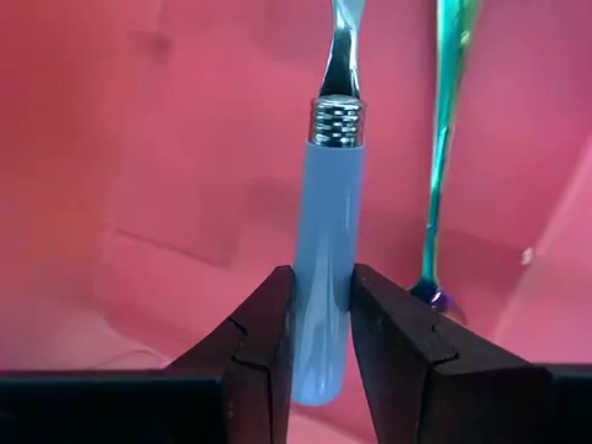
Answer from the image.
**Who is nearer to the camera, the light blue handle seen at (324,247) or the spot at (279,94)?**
Going with the light blue handle seen at (324,247).

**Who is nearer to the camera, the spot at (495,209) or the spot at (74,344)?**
Going with the spot at (495,209).

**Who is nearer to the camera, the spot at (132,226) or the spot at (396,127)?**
Going with the spot at (396,127).

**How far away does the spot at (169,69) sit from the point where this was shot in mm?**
167 mm from the camera.

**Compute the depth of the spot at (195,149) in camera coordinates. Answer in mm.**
Its depth is about 172 mm.

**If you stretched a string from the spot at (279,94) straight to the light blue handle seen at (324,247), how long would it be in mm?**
About 85 mm apart.

